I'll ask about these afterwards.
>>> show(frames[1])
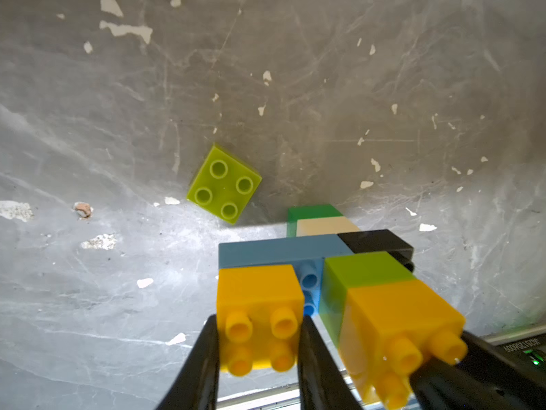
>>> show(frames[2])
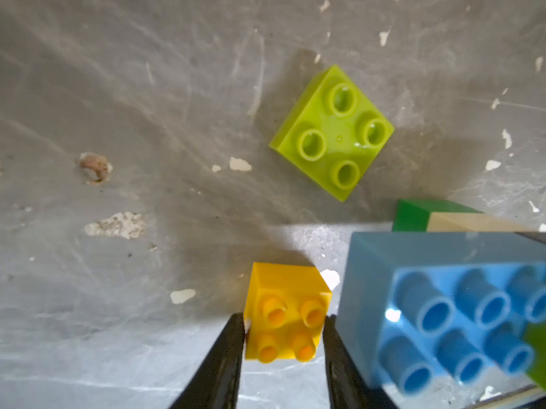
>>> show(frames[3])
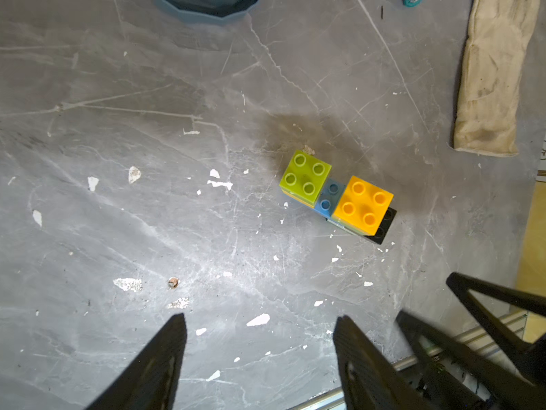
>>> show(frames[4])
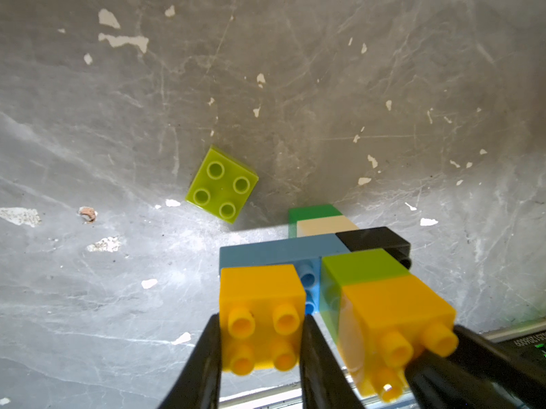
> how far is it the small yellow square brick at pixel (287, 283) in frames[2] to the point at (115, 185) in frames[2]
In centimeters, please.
The real-world distance between the small yellow square brick at pixel (287, 283) in frames[2] and the point at (115, 185) in frames[2] is approximately 7.3 cm.
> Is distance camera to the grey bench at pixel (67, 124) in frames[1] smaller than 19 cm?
yes
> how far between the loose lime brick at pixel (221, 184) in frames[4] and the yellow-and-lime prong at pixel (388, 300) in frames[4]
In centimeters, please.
The distance of the loose lime brick at pixel (221, 184) in frames[4] from the yellow-and-lime prong at pixel (388, 300) in frames[4] is about 9.2 cm.
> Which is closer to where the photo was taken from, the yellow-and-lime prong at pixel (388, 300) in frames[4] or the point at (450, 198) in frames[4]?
Between the yellow-and-lime prong at pixel (388, 300) in frames[4] and the point at (450, 198) in frames[4], the one more in the foreground is the yellow-and-lime prong at pixel (388, 300) in frames[4].
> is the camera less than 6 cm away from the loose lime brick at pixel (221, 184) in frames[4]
no
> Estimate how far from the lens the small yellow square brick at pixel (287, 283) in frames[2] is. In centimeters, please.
The small yellow square brick at pixel (287, 283) in frames[2] lies at roughly 9.2 cm from the camera.
